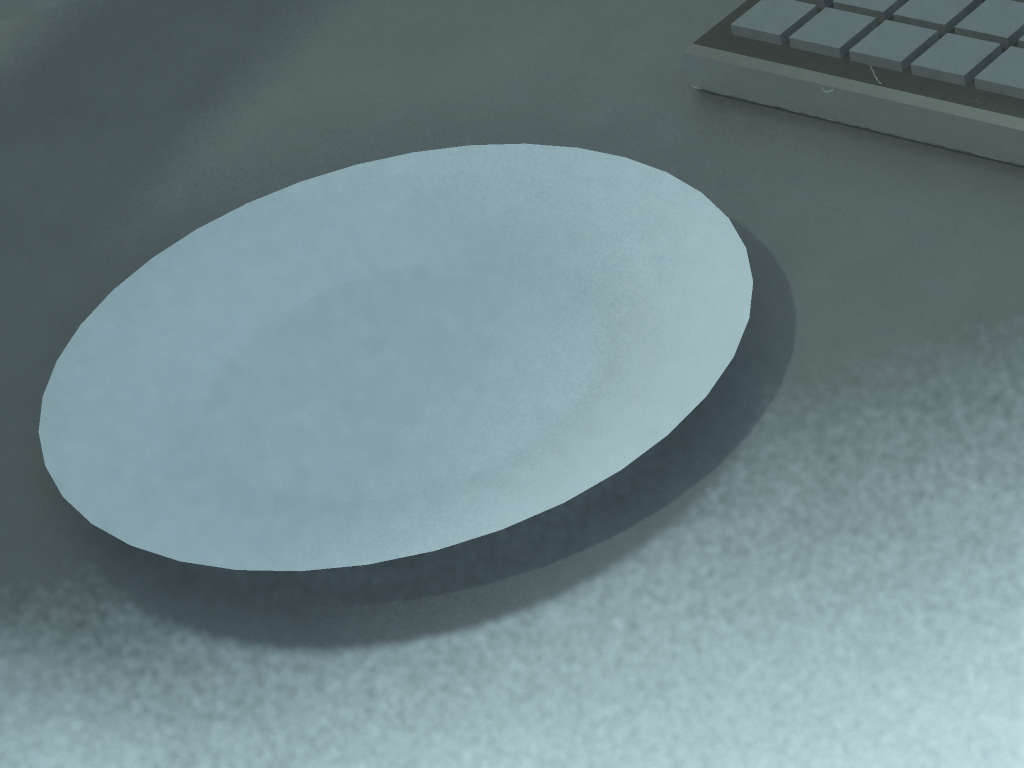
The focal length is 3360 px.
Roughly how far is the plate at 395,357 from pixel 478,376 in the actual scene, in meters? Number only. 0.025
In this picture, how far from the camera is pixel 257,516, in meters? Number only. 0.741
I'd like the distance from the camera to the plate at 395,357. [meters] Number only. 0.794
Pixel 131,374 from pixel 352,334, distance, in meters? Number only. 0.054
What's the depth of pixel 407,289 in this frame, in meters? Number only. 0.818
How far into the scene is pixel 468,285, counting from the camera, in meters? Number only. 0.813
